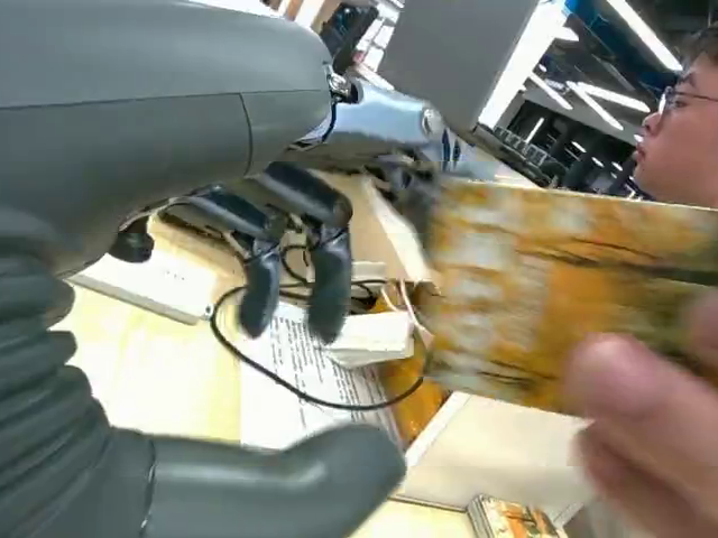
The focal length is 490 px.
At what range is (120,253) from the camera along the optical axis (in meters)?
0.41

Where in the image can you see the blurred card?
[571, 285]

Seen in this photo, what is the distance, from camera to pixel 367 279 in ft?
1.90

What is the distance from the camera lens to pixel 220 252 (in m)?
0.53

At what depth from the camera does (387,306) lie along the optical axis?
534 mm

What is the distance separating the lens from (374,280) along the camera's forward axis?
1.903 feet
